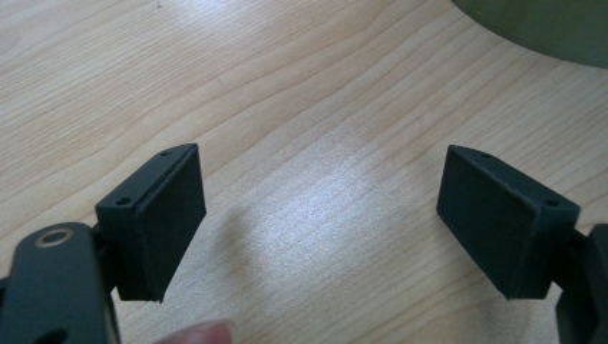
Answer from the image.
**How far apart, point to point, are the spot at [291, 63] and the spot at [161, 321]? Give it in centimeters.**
about 11.9 cm

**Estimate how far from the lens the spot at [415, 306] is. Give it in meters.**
about 0.100 m

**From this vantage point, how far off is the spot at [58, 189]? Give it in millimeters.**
about 131 mm

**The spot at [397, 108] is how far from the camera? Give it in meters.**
about 0.132 m

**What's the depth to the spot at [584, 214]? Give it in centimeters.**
about 10.7 cm

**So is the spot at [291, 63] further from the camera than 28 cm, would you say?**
no

